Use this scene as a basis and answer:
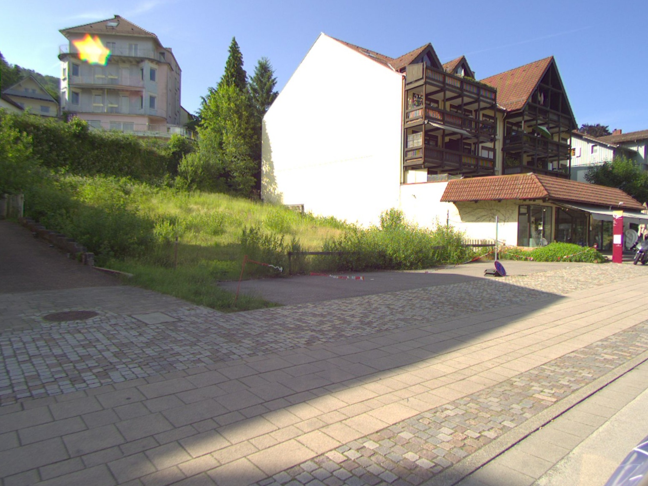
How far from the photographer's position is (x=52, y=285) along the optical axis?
9383 mm

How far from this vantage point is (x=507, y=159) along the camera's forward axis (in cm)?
3900

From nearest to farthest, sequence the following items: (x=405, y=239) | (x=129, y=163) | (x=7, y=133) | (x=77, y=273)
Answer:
(x=77, y=273) < (x=405, y=239) < (x=7, y=133) < (x=129, y=163)

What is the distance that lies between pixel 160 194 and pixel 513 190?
24235 millimetres

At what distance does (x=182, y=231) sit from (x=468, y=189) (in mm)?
17567

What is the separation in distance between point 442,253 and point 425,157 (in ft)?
36.8

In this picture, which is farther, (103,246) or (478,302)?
(103,246)

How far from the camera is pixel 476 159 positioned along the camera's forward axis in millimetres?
33796

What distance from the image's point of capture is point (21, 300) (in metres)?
7.67

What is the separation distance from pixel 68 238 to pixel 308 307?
391 inches

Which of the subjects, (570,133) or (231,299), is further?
(570,133)

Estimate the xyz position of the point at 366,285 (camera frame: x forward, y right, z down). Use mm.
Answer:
(11453, 1148, 1100)

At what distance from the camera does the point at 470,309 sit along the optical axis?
8505mm

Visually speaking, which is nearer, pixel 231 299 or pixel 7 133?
pixel 231 299

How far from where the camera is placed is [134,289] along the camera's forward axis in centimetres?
936

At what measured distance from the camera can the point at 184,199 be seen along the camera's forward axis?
29.6m

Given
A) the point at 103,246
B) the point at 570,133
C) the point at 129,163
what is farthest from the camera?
the point at 570,133

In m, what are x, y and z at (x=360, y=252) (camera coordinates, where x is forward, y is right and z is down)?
(16.44, 1.41, 0.37)

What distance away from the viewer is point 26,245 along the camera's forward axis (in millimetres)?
14082

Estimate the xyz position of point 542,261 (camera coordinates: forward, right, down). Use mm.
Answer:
(21668, 10979, 884)

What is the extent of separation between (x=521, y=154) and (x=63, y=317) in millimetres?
42179

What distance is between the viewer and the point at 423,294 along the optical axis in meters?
10.0

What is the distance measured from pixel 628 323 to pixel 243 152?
38450 mm
